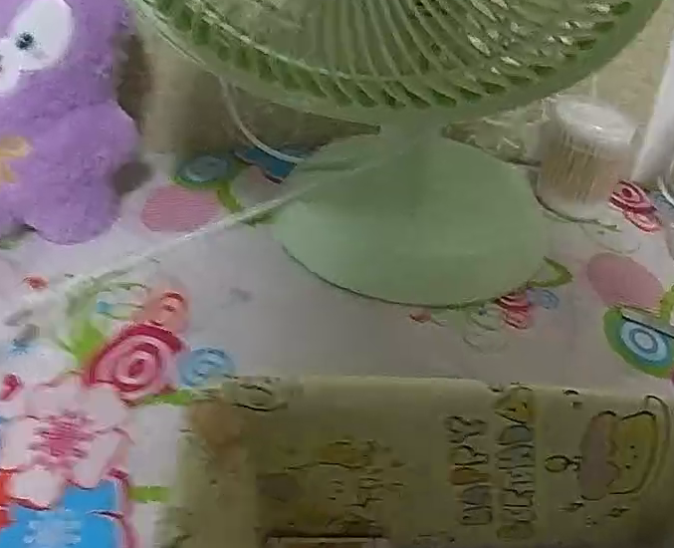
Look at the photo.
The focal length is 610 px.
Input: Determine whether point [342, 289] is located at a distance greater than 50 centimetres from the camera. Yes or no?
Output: no
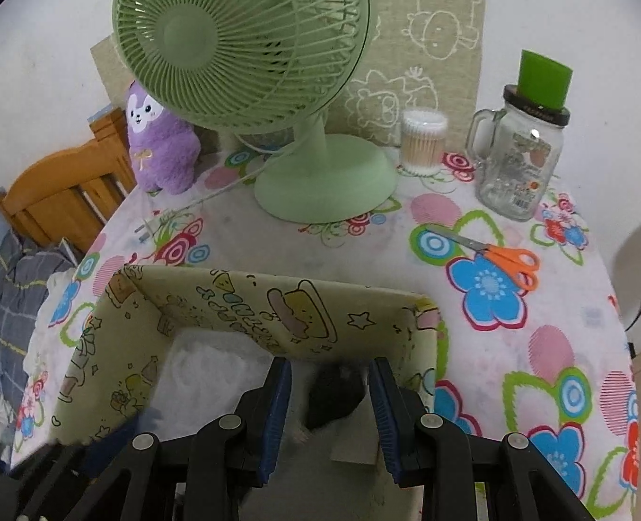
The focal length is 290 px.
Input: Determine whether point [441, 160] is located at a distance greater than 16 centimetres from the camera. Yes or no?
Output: yes
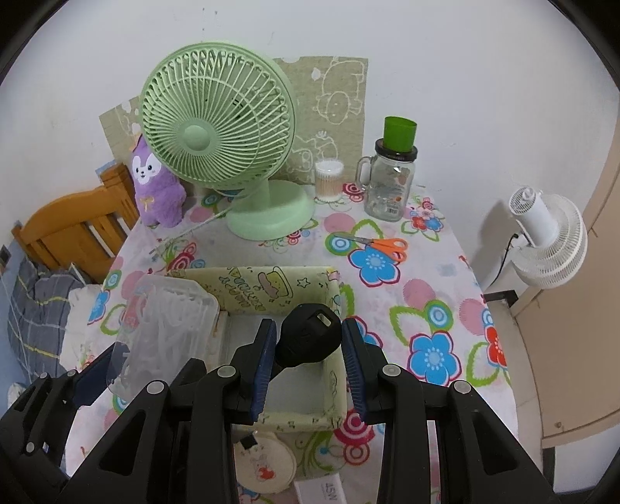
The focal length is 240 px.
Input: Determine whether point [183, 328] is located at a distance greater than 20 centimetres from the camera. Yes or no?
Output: no
